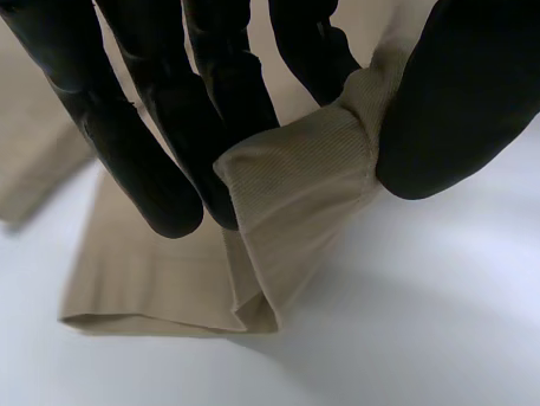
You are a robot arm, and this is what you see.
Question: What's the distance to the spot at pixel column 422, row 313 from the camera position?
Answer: Somewhere near 21.0 centimetres.

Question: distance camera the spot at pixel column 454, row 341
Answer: Somewhere near 20.0 centimetres.

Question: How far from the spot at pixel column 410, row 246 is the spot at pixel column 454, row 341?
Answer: 4.9 centimetres

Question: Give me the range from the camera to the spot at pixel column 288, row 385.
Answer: That's 21.7 centimetres.

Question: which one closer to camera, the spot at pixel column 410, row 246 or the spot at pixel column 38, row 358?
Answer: It's the spot at pixel column 410, row 246.

